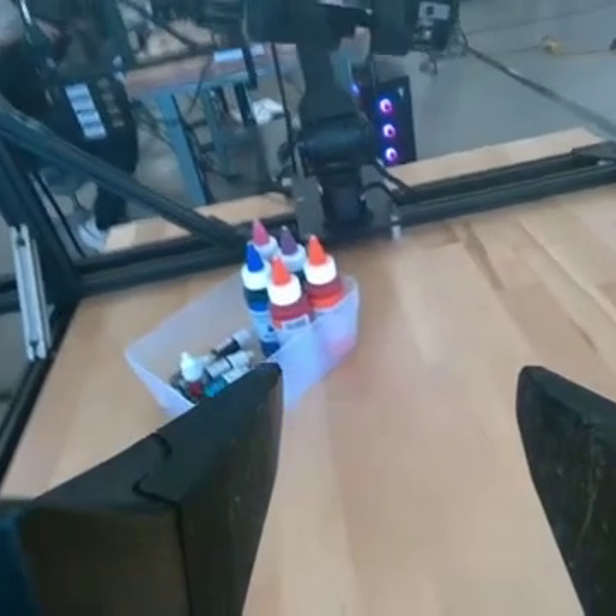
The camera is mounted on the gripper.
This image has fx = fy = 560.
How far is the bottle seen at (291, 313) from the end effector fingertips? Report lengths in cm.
36.6 centimeters

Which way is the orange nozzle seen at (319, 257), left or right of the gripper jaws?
left

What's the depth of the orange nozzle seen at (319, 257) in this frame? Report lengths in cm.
47.7 centimeters

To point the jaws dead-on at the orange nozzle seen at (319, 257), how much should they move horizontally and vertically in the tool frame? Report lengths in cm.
3.7 centimeters to the left, then 7.2 centimeters down

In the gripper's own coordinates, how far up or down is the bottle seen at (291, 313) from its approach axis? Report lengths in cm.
11.4 centimeters down

